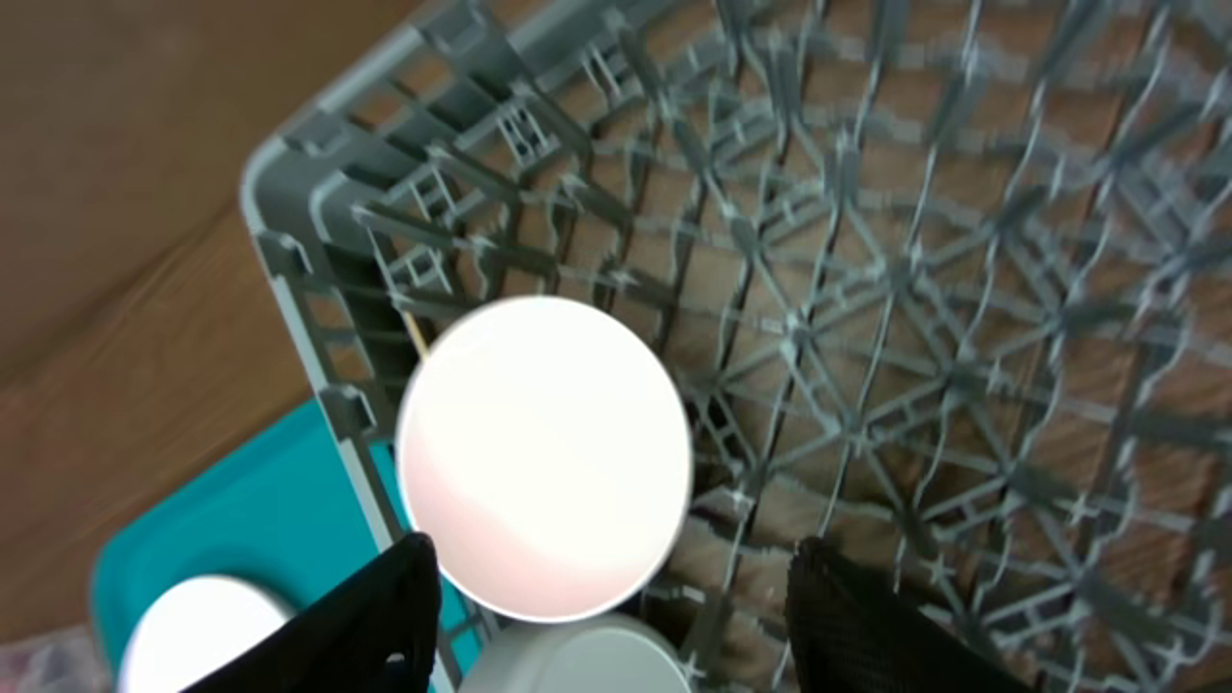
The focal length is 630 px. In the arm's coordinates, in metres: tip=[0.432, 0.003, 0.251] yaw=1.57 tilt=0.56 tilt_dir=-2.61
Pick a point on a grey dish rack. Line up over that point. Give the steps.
Grey dish rack: at (618, 162)
Where the gripper would land: (756, 432)
Error right in the picture: about -0.077 m
Error up in the picture: about 0.153 m
Picture right, in the arm's axes = (cos(yaw), sin(yaw)) = (cos(1.57), sin(1.57)) = (0.001, 1.000)
Picture up, in the arm's axes = (-sin(yaw), cos(yaw)) = (-1.000, 0.001)
Move = error right * picture right + error up * picture up = -0.077 * (0.001, 1.000) + 0.153 * (-1.000, 0.001) = (-0.153, -0.077) m
Goal = tip + move = (0.432, 0.003) + (-0.153, -0.077) = (0.279, -0.074) m
Distance to move = sqrt((-0.153)^2 + (-0.077)^2) = 0.171 m
Lined up before the move (within 0.02 m)? 0.171 >= 0.02, so no
